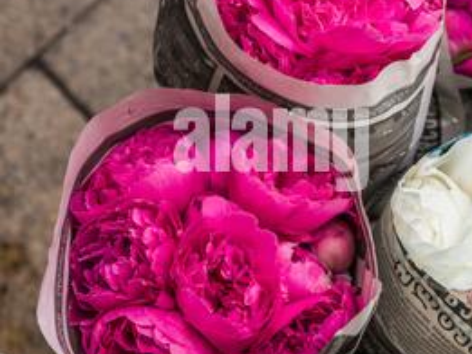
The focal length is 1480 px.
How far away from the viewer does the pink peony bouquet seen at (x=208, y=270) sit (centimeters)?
~103.0 centimeters
